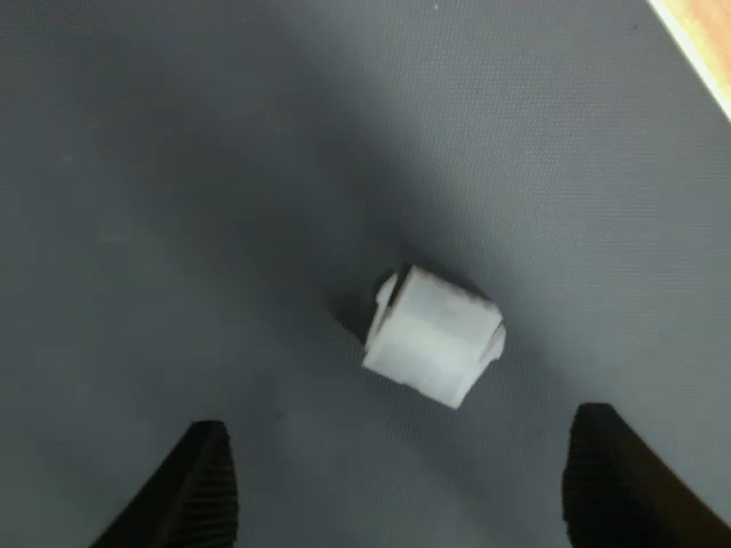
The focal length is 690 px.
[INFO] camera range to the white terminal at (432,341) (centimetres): 15.4
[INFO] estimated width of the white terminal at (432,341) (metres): 0.028
